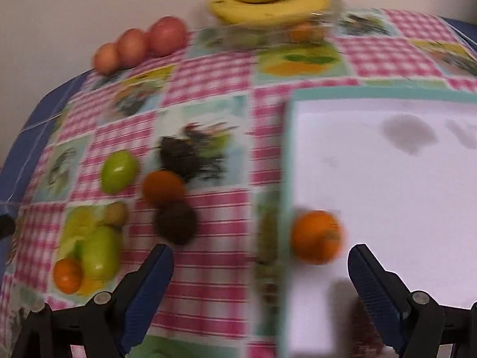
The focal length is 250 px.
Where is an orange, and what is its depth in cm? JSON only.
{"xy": [317, 233], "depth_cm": 14.4}
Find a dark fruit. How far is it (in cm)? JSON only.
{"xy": [175, 220], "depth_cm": 17.7}
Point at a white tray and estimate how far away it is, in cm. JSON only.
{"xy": [446, 182], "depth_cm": 16.9}
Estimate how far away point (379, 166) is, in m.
0.191
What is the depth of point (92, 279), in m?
0.190
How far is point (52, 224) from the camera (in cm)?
23.9
